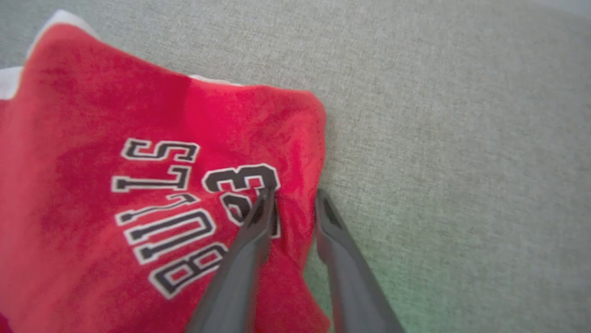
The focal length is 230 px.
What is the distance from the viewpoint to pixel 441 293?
0.318 ft

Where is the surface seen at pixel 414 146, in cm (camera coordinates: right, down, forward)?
(6.2, -1.0, 11.7)

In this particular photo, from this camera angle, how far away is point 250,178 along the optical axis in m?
0.10

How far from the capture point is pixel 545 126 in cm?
12.3

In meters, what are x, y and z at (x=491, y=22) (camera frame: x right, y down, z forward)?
(0.137, -0.099, 0.152)

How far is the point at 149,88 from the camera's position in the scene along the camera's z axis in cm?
9.9

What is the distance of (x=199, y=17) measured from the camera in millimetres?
143

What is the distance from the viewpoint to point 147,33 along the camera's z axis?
13.8 centimetres

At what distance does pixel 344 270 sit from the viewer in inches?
2.51

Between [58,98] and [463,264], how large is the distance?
176mm

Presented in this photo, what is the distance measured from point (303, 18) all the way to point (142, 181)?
132mm

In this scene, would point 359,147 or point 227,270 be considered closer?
point 227,270

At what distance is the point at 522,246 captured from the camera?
10.3 centimetres

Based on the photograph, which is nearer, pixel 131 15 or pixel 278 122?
pixel 278 122

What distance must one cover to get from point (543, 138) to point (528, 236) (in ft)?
0.19

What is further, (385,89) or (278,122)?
(385,89)

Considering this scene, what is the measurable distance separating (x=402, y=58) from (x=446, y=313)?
5.28 inches

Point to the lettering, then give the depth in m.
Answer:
[170, 208], 0.090 m
